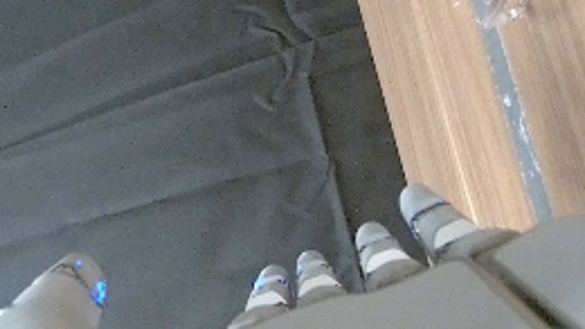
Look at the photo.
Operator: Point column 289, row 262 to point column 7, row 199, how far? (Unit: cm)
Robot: ~32 cm
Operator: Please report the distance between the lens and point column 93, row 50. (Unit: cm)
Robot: ~55 cm
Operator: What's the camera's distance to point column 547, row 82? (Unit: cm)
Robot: ~22 cm
